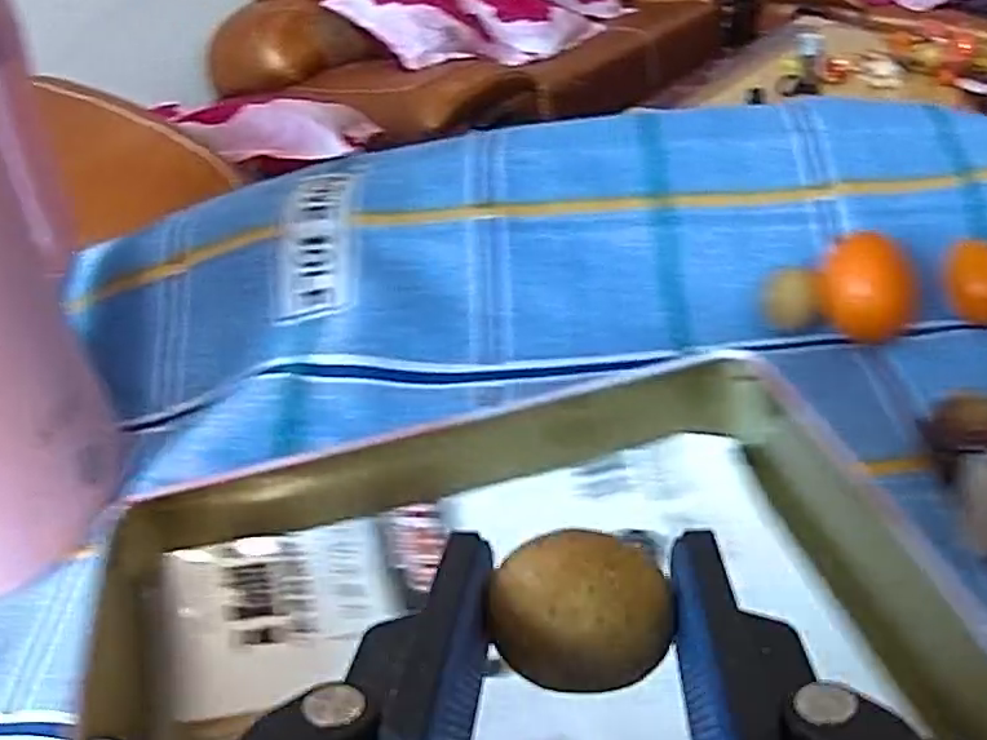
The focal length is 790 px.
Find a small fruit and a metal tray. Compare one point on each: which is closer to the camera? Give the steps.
Small fruit: pixel (863, 280), depth ≈ 29.6 cm
Metal tray: pixel (885, 577), depth ≈ 18.3 cm
Compare the depths: 18.3 < 29.6
Closer to the camera: metal tray
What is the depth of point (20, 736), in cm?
17.6
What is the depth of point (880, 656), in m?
0.189
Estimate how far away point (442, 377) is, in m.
0.308
